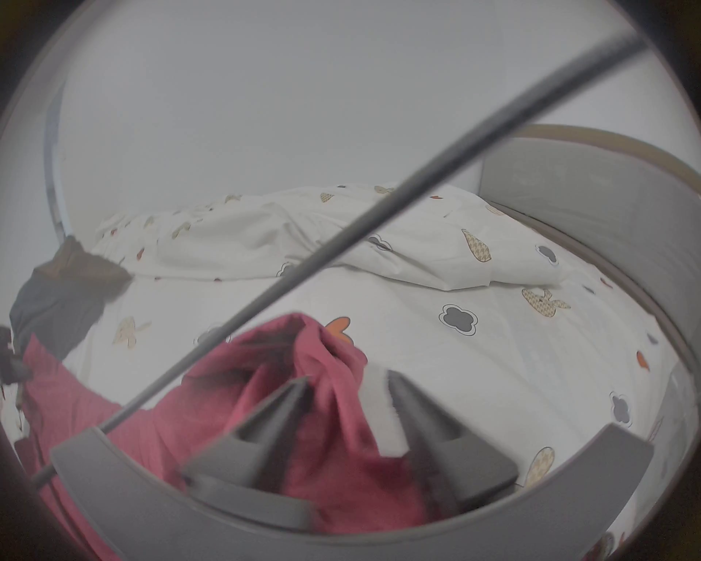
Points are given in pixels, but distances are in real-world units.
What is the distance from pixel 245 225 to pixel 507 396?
1.332ft

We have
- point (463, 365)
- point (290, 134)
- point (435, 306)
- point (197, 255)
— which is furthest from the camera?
point (290, 134)

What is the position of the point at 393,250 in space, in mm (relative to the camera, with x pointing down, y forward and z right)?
(-41, 244, 58)

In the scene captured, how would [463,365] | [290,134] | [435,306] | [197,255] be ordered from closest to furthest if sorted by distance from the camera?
[463,365] < [435,306] < [197,255] < [290,134]

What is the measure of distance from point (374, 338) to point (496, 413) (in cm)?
12.6

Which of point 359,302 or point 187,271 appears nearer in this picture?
point 359,302

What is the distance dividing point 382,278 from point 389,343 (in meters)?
0.109

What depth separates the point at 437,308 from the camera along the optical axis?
21.0 cm

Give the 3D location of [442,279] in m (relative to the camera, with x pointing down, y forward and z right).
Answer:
(-0.001, 0.227, 0.119)

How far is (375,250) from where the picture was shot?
252 millimetres

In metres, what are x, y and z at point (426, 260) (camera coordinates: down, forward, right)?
(-0.026, 0.227, 0.097)

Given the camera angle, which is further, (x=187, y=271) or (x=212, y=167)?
(x=212, y=167)

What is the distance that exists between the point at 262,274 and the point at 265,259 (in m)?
0.025

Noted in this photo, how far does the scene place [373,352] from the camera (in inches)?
6.55

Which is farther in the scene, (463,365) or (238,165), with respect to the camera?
(238,165)

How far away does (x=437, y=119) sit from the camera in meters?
0.606

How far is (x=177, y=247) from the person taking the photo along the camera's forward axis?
1.048 feet

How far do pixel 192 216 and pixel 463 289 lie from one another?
2.039ft

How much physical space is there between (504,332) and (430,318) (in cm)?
8.9

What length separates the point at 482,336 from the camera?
0.556 ft

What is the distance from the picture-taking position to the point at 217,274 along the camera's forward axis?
291 mm

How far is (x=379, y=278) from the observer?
0.264m

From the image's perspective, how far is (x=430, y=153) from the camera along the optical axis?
685 millimetres
